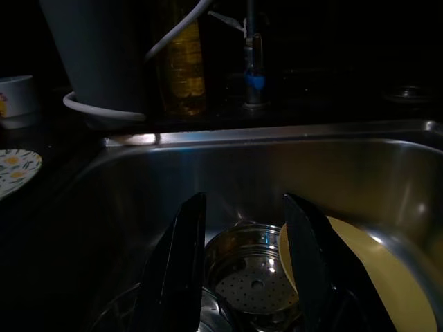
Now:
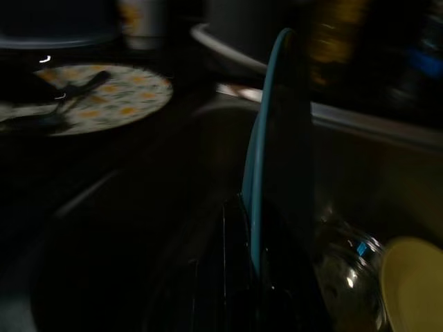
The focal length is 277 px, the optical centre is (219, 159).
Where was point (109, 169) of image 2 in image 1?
out of view
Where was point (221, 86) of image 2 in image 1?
[106, 141]
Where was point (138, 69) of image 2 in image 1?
[12, 151]
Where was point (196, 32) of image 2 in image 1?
[66, 102]
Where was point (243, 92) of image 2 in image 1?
[127, 140]
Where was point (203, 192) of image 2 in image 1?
[119, 242]
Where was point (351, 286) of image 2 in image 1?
[271, 272]
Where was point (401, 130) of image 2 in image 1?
[260, 133]
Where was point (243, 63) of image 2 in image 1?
[115, 117]
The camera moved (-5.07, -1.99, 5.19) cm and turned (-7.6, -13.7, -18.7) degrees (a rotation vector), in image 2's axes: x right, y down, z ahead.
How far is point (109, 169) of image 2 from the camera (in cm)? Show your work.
Same point in image 1: out of view, so can't triangulate
Depth by eye ≈ 25.0 cm
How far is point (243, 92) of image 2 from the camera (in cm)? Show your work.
Same point in image 1: (127, 140)
Lens distortion: small
Without the rotation = (127, 140) rotated by (7.6, 13.7, 18.7) degrees = (210, 87)
Shift in x = 210 − 243 = -33 px
Pixels from centre = 210 − 219 = -9 px
Depth = (focal length × move right − pixels from centre × move ahead) / shift = (277 × (-5.07) − (-9) × 5.19) / (-33) = (-1404.39 − (-46.71)) / (-33) = -1357.68 / (-33) = 41.1 cm
